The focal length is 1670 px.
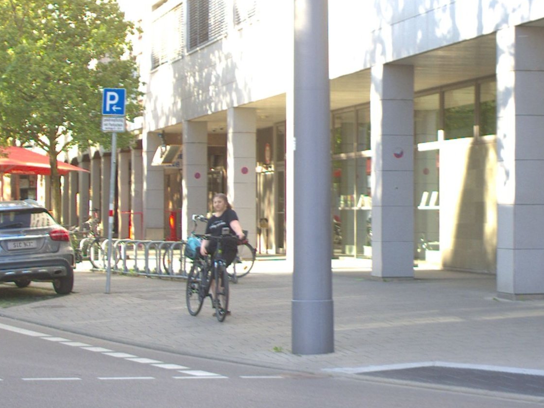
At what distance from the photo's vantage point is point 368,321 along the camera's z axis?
17874 mm

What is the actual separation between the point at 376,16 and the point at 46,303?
1024cm

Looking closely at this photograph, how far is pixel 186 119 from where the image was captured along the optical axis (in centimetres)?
5341

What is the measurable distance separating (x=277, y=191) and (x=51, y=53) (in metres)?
10.1

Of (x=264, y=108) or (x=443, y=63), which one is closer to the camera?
(x=443, y=63)

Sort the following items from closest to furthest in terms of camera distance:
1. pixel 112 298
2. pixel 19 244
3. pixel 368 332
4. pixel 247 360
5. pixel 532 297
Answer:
pixel 247 360 < pixel 368 332 < pixel 532 297 < pixel 112 298 < pixel 19 244

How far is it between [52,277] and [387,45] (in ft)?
23.7

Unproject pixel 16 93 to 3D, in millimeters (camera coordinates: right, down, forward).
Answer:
(-6320, -2708, 41342)

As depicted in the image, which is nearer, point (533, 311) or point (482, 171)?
point (533, 311)

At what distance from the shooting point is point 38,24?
4073 cm

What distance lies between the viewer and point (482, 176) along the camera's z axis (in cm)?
3150

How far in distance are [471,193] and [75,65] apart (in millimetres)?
15271

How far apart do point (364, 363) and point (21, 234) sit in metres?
12.3

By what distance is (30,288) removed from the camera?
23.7 meters

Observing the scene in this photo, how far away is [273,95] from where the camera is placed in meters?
43.5

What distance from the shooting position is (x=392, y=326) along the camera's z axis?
17.4 m

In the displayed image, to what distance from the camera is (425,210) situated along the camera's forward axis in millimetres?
35213

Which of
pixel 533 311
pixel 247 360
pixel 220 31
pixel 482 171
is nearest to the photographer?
pixel 247 360

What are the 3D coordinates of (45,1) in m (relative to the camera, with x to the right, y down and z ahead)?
(-6.20, -5.49, 45.60)

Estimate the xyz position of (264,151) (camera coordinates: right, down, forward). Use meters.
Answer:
(-0.18, -1.25, 40.17)

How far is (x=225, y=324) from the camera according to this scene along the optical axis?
1809 centimetres

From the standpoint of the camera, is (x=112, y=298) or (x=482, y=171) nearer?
(x=112, y=298)

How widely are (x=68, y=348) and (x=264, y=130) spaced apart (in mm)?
25431
